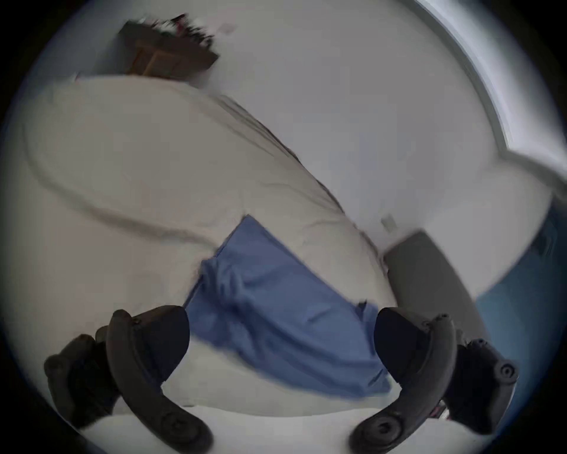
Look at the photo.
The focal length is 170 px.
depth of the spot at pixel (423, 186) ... 106.9 centimetres
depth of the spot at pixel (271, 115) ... 104.6 centimetres
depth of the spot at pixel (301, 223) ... 62.9 centimetres
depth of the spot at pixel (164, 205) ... 24.7 centimetres
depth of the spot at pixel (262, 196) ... 53.7 centimetres
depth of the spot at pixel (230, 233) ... 33.3 centimetres
